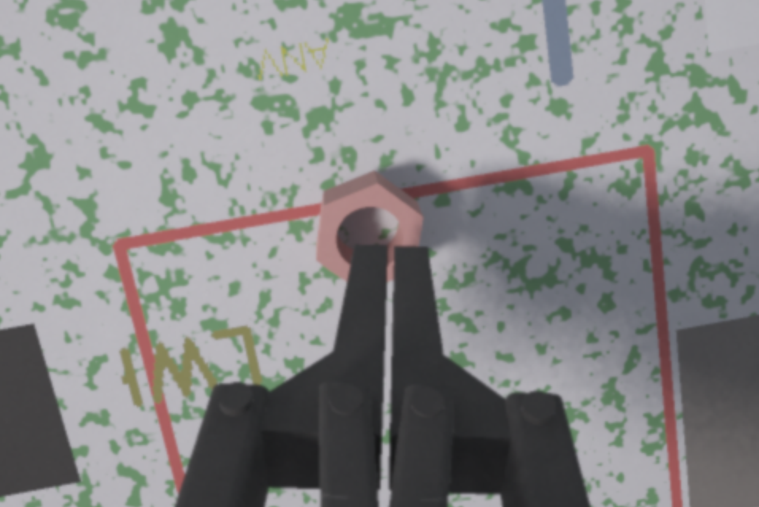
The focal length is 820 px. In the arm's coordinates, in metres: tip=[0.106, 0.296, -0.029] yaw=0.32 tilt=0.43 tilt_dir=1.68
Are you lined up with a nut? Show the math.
Nut: at (358, 196)
Going straight down, the gripper lands at: (380, 228)
Offset right in the image ≈ -0.005 m
Offset up in the image ≈ 0.009 m
Image right, in the arm's axes = (cos(yaw), sin(yaw)) = (cos(0.32), sin(0.32)) = (0.949, 0.315)
Image up, in the arm's axes = (-sin(yaw), cos(yaw)) = (-0.315, 0.949)
Move = offset right · image right + offset up · image up = -0.005 · (0.949, 0.315) + 0.009 · (-0.315, 0.949) = (-0.008, 0.007) m
Goal = tip + move = (0.106, 0.296) + (-0.008, 0.007) = (0.098, 0.303) m
Length of the move = √((-0.008)² + 0.007²) = 0.011 m
Lined up (within 0.02 m)? 0.011 < 0.02, so yes
